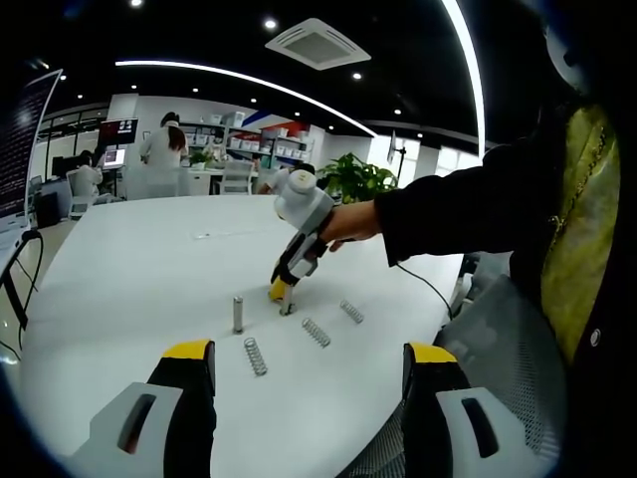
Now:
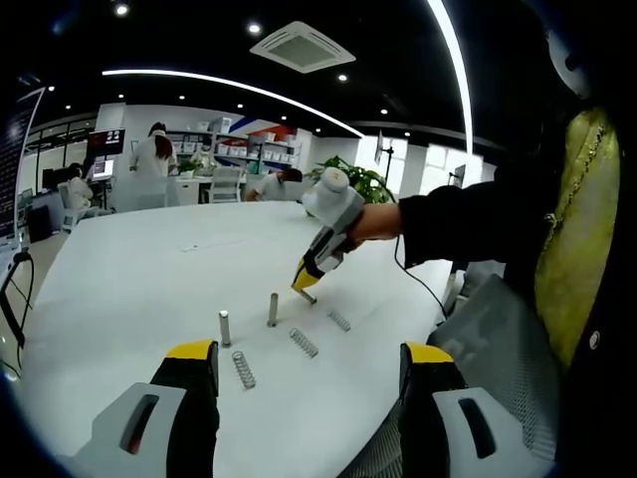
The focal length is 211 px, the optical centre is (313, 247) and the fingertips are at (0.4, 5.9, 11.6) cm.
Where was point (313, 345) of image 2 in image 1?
[325, 334]
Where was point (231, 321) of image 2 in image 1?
[243, 307]
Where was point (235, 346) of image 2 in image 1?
[247, 332]
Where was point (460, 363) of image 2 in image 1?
[463, 364]
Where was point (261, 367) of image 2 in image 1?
[272, 356]
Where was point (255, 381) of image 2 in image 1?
[266, 368]
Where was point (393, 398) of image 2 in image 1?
[397, 399]
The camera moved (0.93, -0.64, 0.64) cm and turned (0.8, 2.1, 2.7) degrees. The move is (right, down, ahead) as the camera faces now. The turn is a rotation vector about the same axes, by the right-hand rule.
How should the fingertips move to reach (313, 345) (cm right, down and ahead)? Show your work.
Match in image 1: (325, 334)
Lens distortion: small
With the camera's turn undone = (325, 334) rotated by (-0.8, -2.1, -2.7) degrees = (321, 337)
Shift in x = 321 - 313 = 8 px, too small to triangulate
Depth ~ 28.5 cm
Right of the camera ~ -0.1 cm
Down from the camera ~ 14.2 cm
From the fingertips = (right, down, depth) - fingertips = (-0.1, 14.2, 28.5) - (0.4, 5.9, 11.6) = (-0.5, 8.3, 16.9) cm
Is that point where the fingertips would close? no
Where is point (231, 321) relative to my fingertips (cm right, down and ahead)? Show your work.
Match in image 1: (243, 307)
Lens distortion: small
With the camera's turn undone = (243, 307) rotated by (-0.8, -2.1, -2.7) degrees = (237, 314)
Shift in y = 314 - 321 = -7 px, too small to triangulate
Depth ~ 30.6 cm
Right of the camera ~ -13.2 cm
Down from the camera ~ 11.8 cm
From the fingertips = (right, down, depth) - fingertips = (-13.2, 11.8, 30.6) - (0.4, 5.9, 11.6) = (-13.6, 5.9, 19.0) cm
Is that point where the fingertips would close? no
